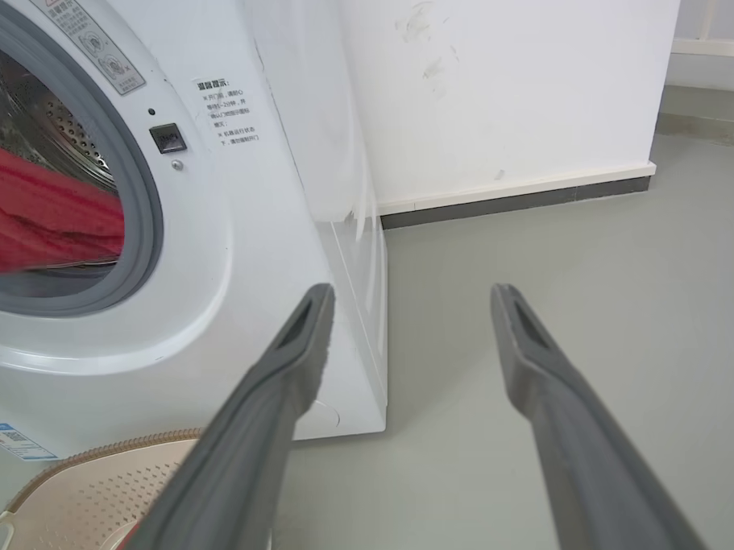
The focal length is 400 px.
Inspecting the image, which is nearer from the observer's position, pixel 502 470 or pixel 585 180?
pixel 502 470

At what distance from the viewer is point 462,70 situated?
2.621ft

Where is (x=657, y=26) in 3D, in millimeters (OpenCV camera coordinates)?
(579, -500, 723)

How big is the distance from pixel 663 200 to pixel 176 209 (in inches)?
40.26

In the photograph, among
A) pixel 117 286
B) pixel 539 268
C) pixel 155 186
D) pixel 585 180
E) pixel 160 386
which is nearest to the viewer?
pixel 155 186

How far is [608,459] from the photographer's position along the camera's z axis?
61mm

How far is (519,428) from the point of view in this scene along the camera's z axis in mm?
561

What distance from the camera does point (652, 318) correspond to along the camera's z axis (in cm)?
64.5

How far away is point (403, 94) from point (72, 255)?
660 millimetres

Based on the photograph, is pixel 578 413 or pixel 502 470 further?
pixel 502 470

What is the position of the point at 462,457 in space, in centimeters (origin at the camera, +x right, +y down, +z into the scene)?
(13.4, 25.7, 54.9)

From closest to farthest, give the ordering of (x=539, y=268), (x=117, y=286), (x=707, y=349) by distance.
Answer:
(x=117, y=286) < (x=707, y=349) < (x=539, y=268)

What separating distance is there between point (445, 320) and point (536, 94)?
52.3cm

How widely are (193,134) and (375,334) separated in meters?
0.359

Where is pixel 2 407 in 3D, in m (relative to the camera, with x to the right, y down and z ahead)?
(-0.492, 0.180, 0.562)

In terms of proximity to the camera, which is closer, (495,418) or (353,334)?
(353,334)

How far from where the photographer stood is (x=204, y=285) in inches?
16.81

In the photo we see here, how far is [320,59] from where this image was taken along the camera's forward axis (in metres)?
0.476

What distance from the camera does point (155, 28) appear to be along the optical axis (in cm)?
26.4

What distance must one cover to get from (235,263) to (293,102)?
154 mm

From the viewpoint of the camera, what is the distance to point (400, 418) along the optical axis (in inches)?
24.39

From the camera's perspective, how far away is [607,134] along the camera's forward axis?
2.815ft

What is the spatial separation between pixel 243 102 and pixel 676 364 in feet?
2.254
